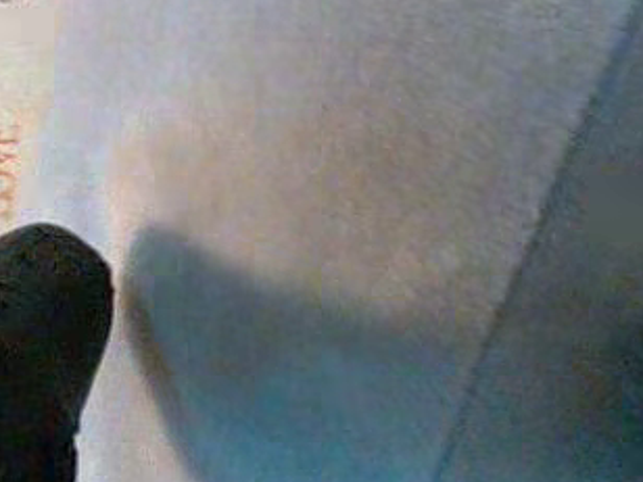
<question>Report the depth value at the grey fabric at (447, 19). Answer in cm.</question>
<answer>7.3 cm</answer>
<question>Report the depth value at the spot at pixel (466, 138). Answer in cm.</question>
<answer>7.6 cm</answer>
<question>Report the depth value at the spot at pixel (412, 384). Answer in cm.</question>
<answer>8.6 cm</answer>
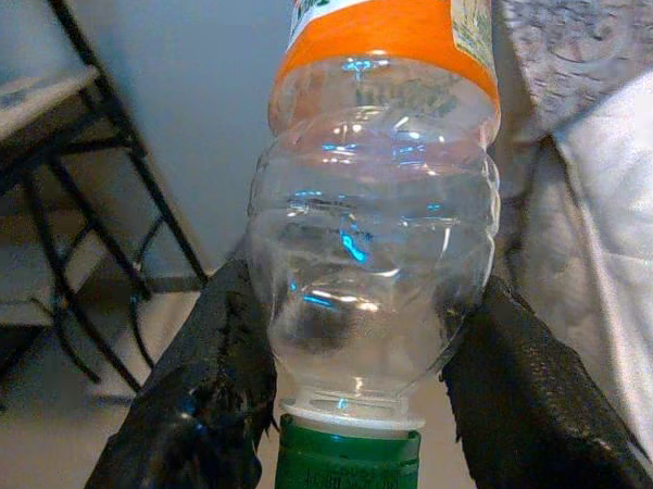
<question>Report the depth value at the green cap at (344, 468). Answer in cm.</question>
<answer>7.2 cm</answer>
<question>Report the depth value at the spot at pixel (346, 137). Answer in cm.</question>
<answer>7.9 cm</answer>
<question>Report the depth value at the spot at pixel (287, 129). Answer in cm.</question>
<answer>9.0 cm</answer>
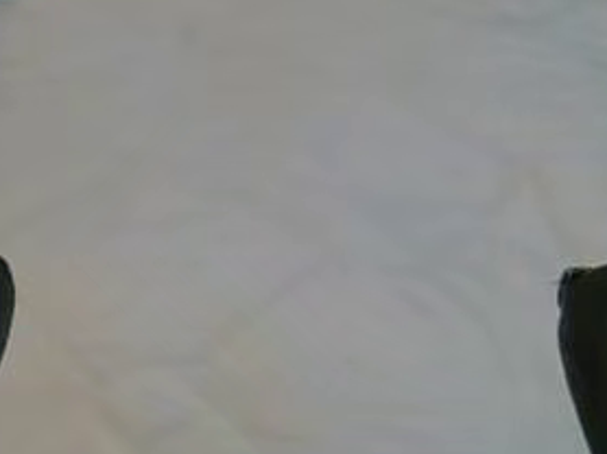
<question>Report the depth value at the spot at pixel (66, 359). Answer in cm.</question>
<answer>32.1 cm</answer>
<question>Report the depth value at the spot at pixel (300, 258). Answer in cm.</question>
<answer>36.4 cm</answer>
<question>Report the depth value at the spot at pixel (597, 129). Answer in cm.</question>
<answer>44.1 cm</answer>
